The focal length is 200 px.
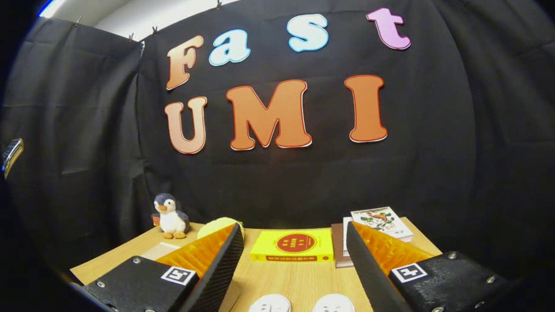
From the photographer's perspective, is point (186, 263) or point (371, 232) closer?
point (186, 263)

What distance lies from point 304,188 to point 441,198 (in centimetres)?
64.9

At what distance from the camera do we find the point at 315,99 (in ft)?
2.544

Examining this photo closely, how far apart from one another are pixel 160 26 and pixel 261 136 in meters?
1.192

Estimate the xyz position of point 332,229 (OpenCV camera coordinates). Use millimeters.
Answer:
(184, 292, 645)

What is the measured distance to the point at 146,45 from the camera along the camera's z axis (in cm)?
96.5

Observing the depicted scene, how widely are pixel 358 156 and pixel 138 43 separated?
1.584 metres

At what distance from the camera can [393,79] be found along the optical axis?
686 mm

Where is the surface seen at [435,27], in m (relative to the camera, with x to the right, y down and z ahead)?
(0.755, -0.705, 0.561)

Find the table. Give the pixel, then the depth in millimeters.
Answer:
(296, 283), 426 millimeters

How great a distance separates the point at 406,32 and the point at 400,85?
324 millimetres

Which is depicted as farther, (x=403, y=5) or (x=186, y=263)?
(x=403, y=5)

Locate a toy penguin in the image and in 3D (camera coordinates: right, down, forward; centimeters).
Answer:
[170, 216], at (-43.8, 28.8, 72.0)

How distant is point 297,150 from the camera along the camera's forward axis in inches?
32.49

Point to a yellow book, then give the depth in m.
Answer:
(292, 246), 0.571 m

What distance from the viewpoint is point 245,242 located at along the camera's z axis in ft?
2.201

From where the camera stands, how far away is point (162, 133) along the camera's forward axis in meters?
0.987

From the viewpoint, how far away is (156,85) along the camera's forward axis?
3.170 ft

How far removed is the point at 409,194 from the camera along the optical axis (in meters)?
0.738

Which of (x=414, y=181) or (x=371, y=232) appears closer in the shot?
(x=371, y=232)
